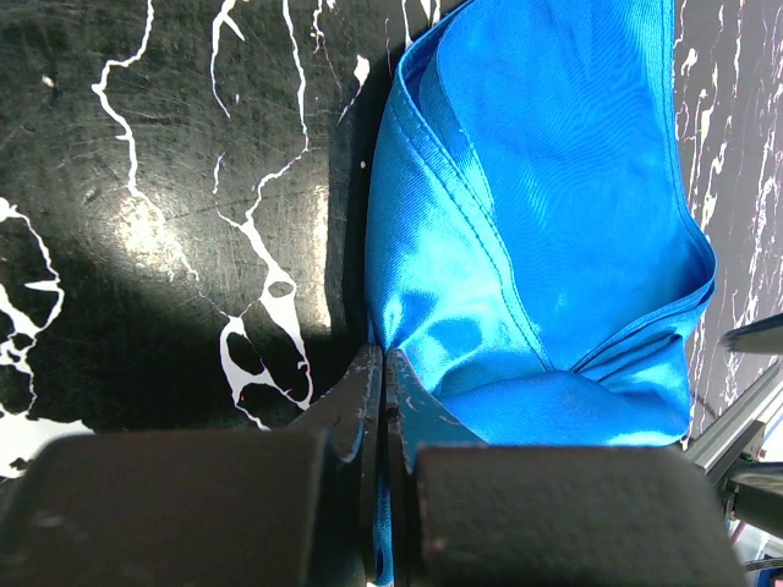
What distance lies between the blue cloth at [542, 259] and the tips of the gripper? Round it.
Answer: ~9cm.
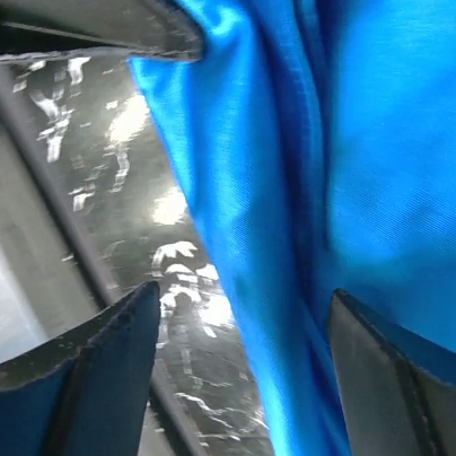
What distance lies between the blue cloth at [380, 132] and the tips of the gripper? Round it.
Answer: ~7cm.
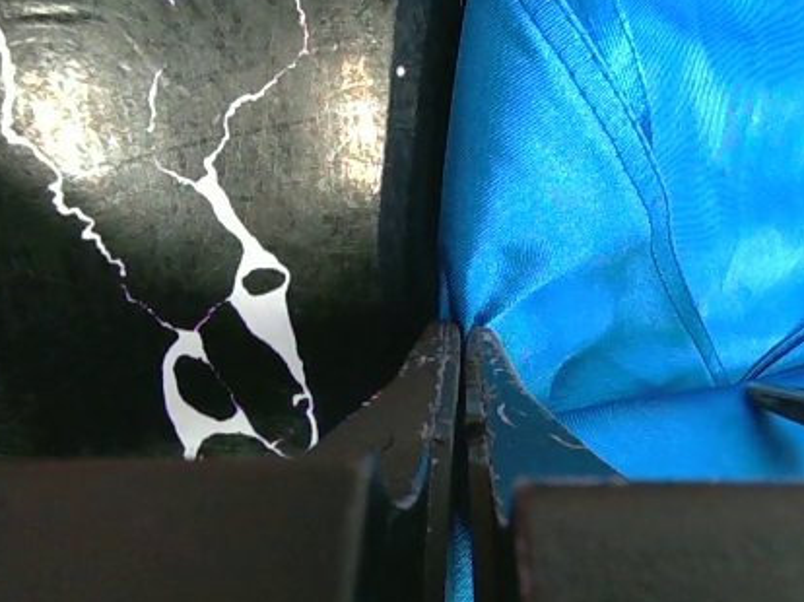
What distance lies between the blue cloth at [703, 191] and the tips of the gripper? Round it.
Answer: ~8cm.
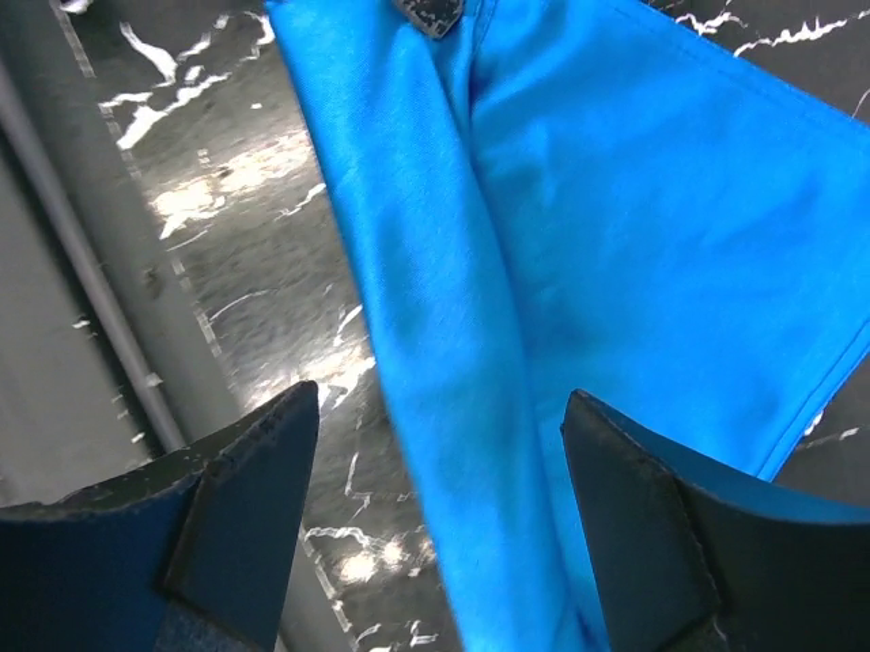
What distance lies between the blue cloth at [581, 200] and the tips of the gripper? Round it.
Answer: ~9cm.
